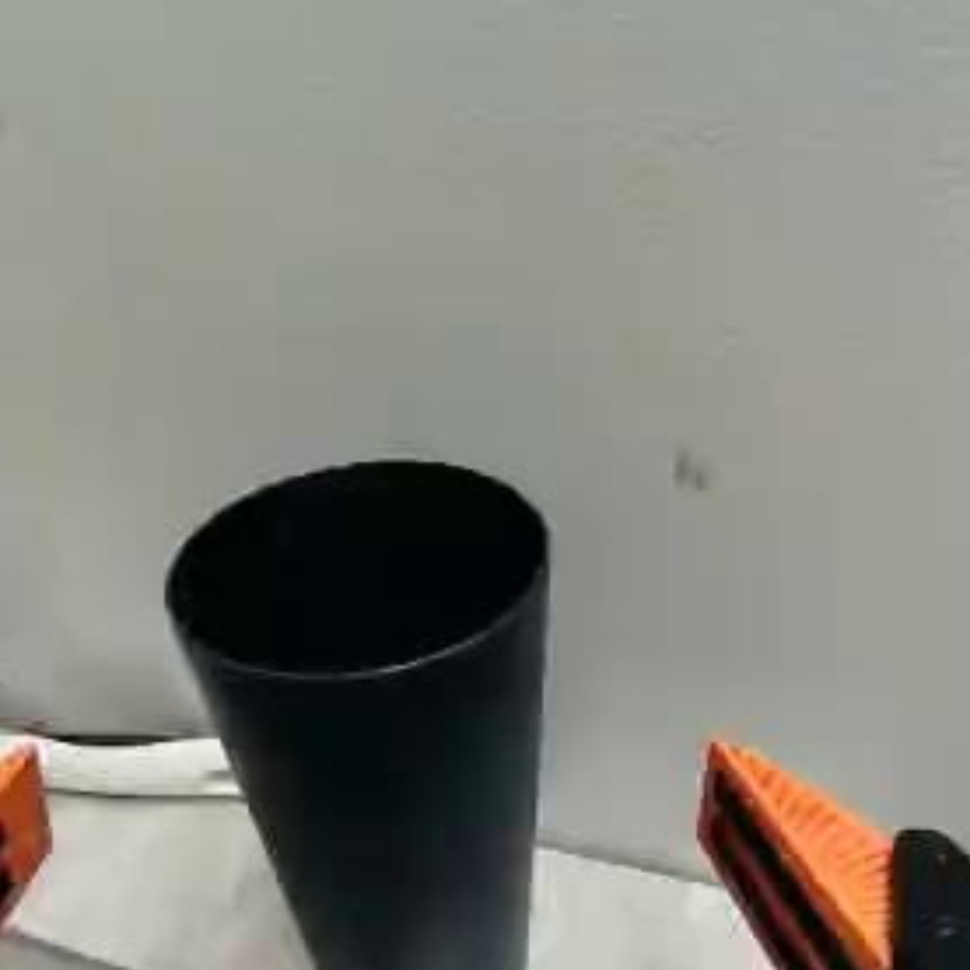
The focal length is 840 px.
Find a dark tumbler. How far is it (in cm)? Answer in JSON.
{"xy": [358, 607], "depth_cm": 23.9}
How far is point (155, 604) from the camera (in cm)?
32.8
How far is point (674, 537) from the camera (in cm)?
22.9
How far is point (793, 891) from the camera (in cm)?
14.1
